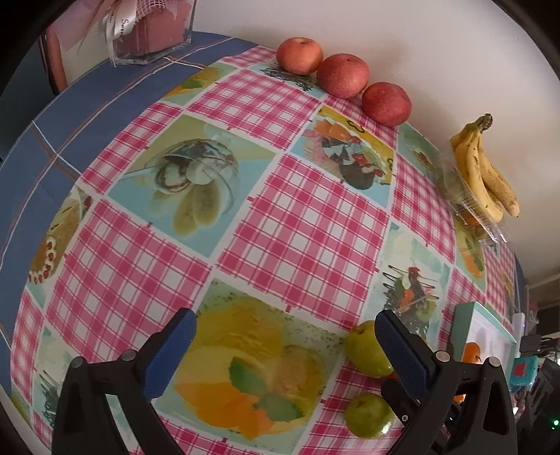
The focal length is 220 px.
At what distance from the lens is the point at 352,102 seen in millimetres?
270

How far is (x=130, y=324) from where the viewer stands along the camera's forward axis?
0.386 feet

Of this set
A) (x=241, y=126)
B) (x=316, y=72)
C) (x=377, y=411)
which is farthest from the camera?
(x=316, y=72)

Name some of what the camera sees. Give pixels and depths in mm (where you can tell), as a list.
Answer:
- table (301,217): 178 mm
- clear plastic box (469,207)

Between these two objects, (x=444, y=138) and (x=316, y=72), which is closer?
(x=316, y=72)

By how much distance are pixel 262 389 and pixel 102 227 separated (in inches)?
7.05

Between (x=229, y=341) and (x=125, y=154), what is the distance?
0.191 m

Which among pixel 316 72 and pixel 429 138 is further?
pixel 429 138

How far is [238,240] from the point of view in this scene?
0.159 meters

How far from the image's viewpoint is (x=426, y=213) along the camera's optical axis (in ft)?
0.740

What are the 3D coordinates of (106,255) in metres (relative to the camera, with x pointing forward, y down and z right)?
(0.125, 0.007, -0.138)

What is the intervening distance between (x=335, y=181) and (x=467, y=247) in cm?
24.4

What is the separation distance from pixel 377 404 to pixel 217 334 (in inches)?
5.15

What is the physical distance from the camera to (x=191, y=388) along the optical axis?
117 mm

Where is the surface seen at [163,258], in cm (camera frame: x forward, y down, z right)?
(13.9, 0.9, -8.8)

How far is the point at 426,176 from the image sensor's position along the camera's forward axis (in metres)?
0.262

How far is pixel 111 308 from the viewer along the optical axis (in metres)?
0.116

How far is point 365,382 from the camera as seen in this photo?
151mm
